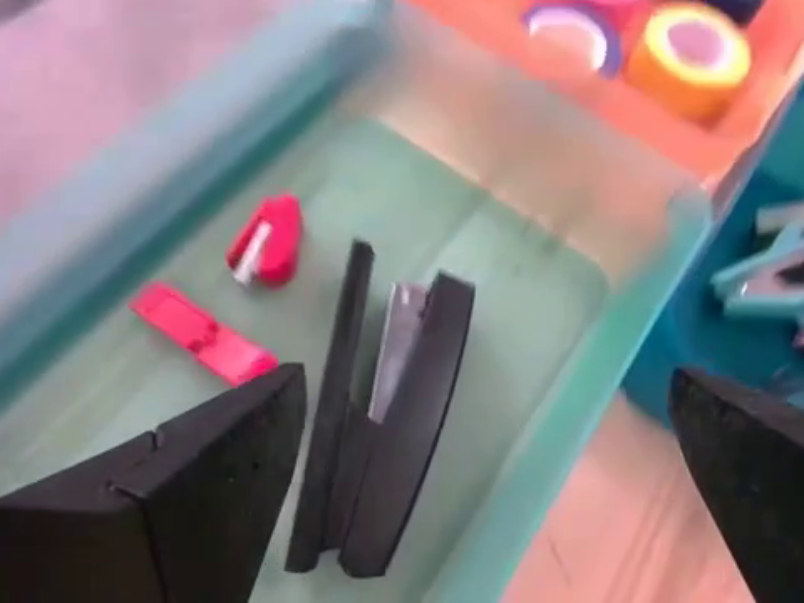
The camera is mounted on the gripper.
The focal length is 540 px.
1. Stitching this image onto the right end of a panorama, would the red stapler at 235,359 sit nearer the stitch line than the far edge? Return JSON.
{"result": "yes"}
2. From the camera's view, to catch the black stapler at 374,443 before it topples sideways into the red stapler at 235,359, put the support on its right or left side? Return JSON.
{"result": "left"}
